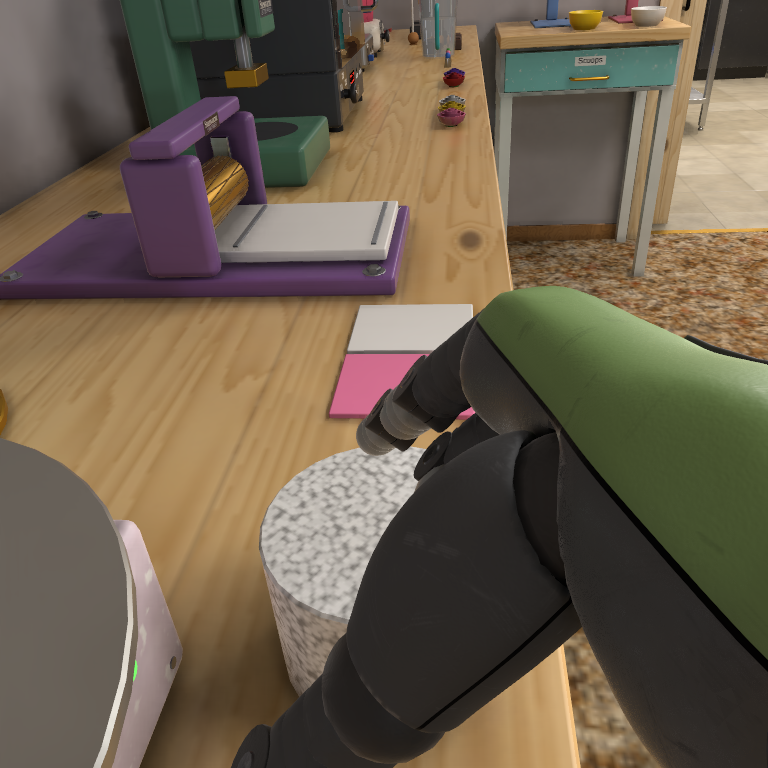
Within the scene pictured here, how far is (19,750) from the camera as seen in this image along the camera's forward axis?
166mm

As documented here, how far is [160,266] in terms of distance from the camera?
621 mm

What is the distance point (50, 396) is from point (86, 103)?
803 mm

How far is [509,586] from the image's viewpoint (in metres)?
0.087

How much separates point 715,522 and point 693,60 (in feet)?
10.429

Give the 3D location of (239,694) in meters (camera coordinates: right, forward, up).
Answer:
(-0.063, 0.292, -0.136)

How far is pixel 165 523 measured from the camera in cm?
38.4

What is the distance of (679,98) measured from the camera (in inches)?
109.04

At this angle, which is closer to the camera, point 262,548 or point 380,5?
point 262,548

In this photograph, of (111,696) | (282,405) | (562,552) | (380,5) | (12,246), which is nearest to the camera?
(562,552)

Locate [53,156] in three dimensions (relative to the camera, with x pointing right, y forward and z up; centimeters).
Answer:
(-50.4, 102.0, 34.7)

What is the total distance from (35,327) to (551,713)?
0.541 meters

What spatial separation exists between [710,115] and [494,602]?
558.3 cm

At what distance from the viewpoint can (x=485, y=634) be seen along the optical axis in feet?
0.293

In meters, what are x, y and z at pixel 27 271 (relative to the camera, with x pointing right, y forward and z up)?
(-0.356, 0.668, 0.112)

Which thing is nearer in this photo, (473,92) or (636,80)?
(473,92)

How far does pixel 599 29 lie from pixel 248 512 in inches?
91.52

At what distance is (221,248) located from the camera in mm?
647

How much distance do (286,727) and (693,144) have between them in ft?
15.629

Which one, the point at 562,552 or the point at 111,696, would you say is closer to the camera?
the point at 562,552

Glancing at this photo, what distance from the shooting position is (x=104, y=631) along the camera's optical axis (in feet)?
0.638

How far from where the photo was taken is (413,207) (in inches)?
32.29

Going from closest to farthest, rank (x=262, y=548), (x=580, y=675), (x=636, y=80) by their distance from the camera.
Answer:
(x=262, y=548) → (x=580, y=675) → (x=636, y=80)
